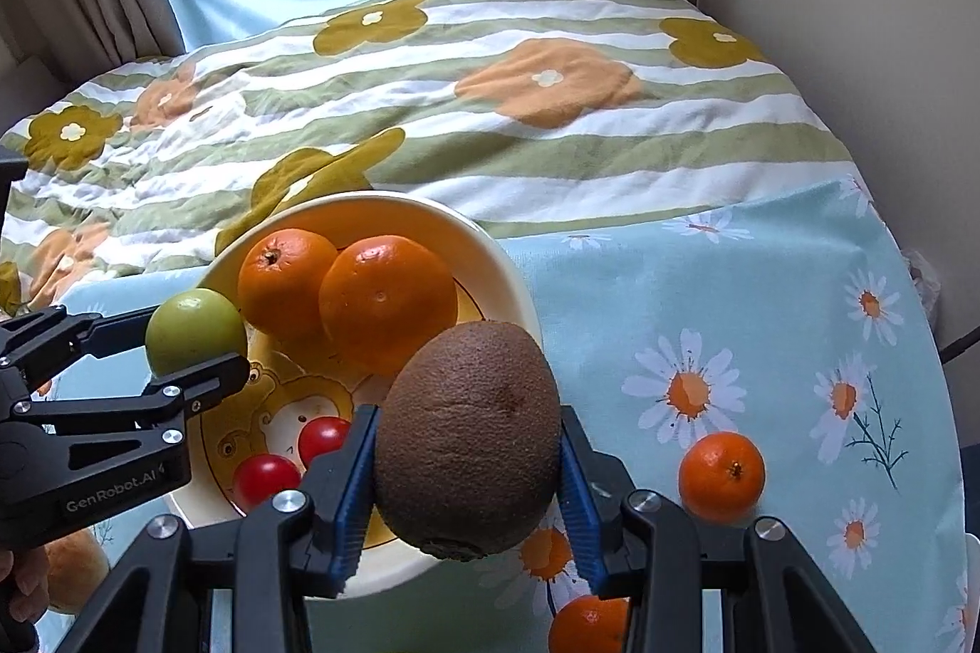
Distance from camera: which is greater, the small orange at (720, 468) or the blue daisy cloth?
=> the blue daisy cloth
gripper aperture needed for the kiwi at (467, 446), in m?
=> approx. 0.043 meters
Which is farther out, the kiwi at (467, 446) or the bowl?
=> the bowl
